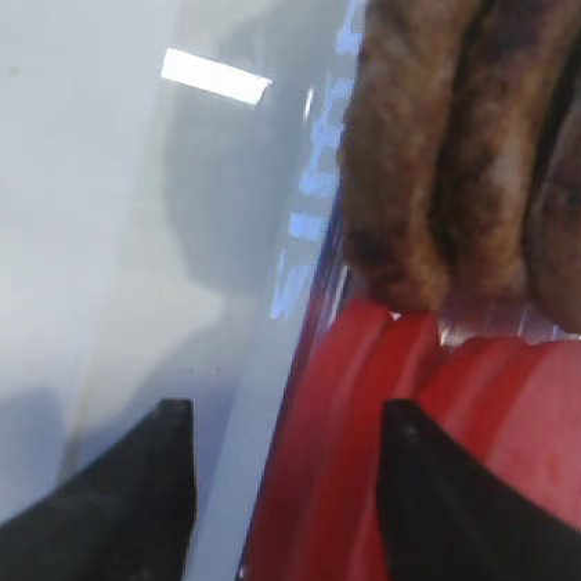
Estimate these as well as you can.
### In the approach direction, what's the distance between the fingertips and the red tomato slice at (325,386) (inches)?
About 0.4 in along the axis.

